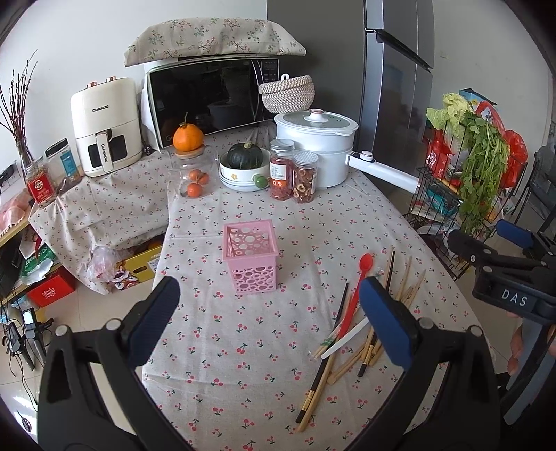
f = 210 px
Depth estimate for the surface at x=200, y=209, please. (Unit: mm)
The surface at x=200, y=209 sits about 525 millimetres away.
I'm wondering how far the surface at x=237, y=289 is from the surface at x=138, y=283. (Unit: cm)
~58.7 centimetres
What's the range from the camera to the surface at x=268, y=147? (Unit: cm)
That's 84.2 centimetres.
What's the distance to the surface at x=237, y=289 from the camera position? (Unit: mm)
Looks like 335 millimetres.
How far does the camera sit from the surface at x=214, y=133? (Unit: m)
Close to 0.688 metres.
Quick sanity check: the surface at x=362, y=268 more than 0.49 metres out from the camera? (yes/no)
no
